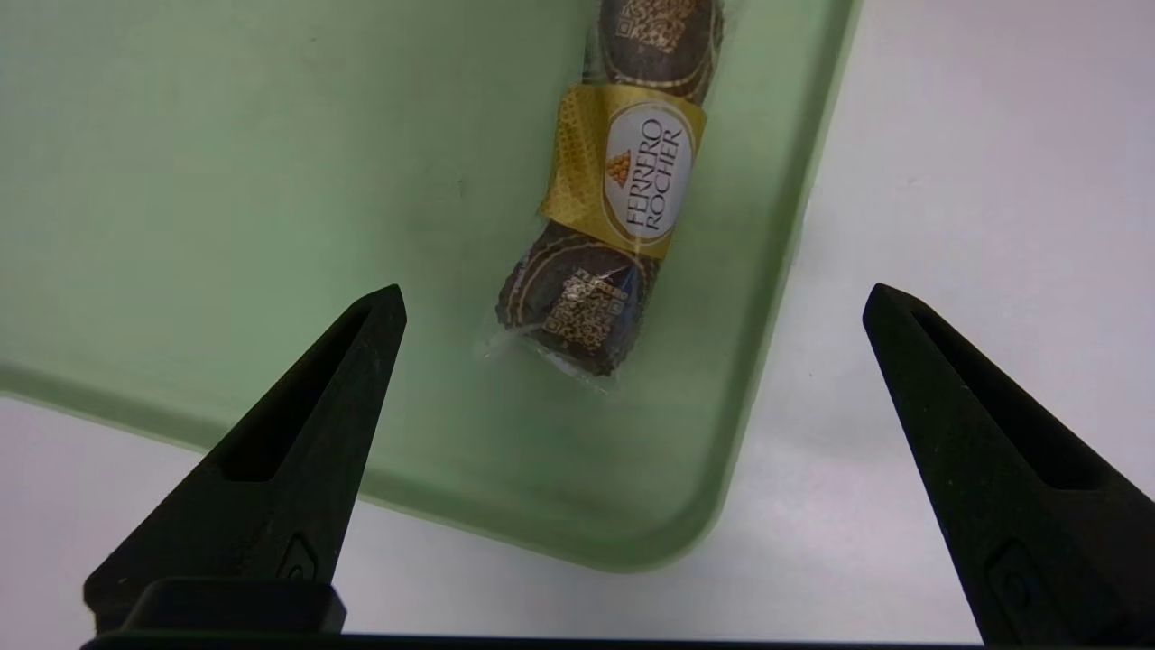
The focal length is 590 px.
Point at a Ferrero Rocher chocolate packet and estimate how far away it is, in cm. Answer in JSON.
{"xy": [632, 120], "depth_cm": 15.4}
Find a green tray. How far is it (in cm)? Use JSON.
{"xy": [274, 154], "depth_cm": 20.6}
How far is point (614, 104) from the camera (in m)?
0.155
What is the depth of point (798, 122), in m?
0.183
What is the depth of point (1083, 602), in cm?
6.2
